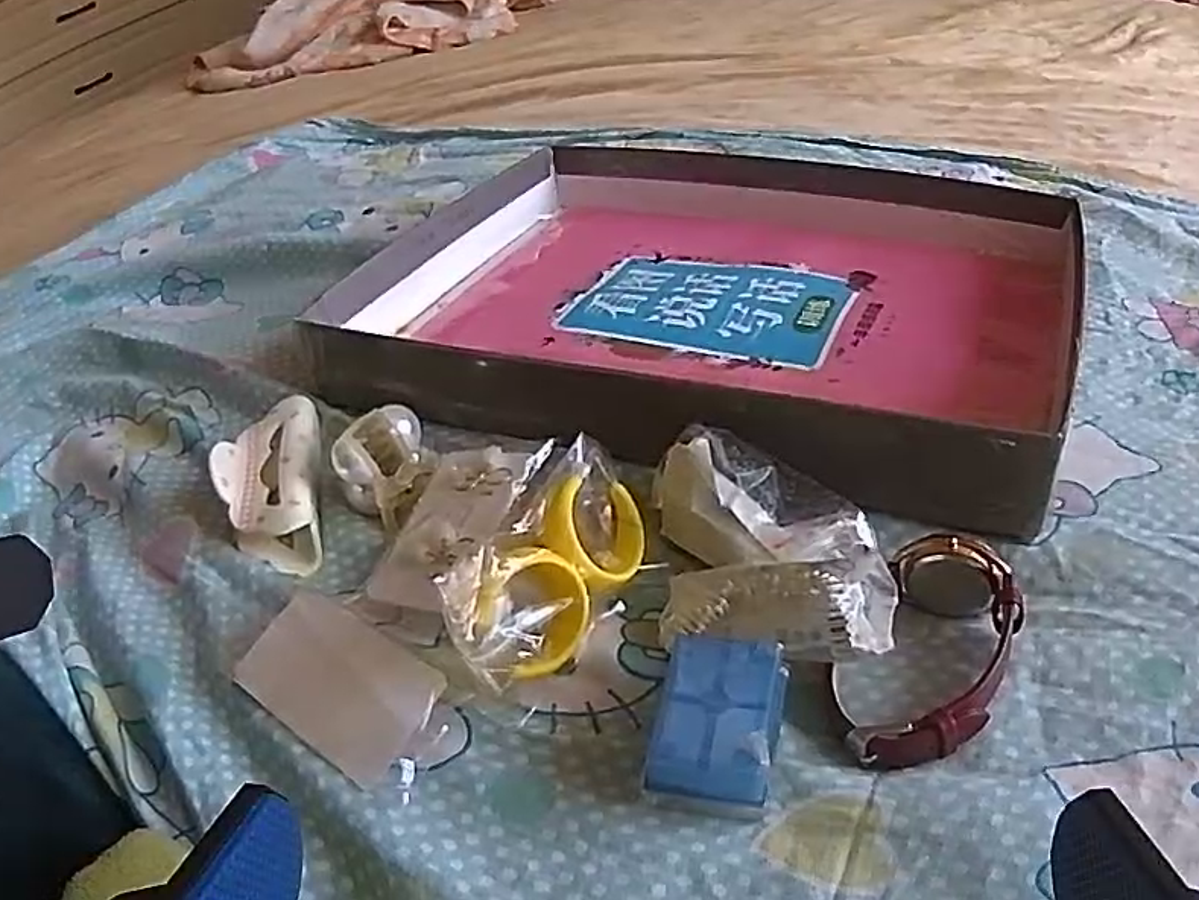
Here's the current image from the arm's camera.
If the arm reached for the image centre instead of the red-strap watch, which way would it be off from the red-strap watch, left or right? Left.
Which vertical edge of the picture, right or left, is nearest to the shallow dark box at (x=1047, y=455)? Right.
